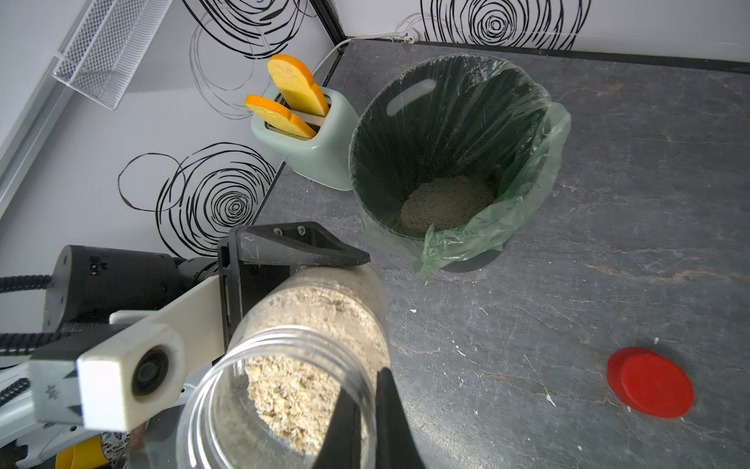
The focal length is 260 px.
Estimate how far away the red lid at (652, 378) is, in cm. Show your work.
Actual size ≈ 6.6 cm
Edges: (636, 409), (663, 358)
Size in the image = √((663 - 636)² + (409 - 358)²) = 58 px
Distance = focal length × actual size / size in the image = 260 × 6.6 / 58 = 29.6 cm
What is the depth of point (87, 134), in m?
0.450
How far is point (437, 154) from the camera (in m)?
0.402
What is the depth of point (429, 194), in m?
0.457
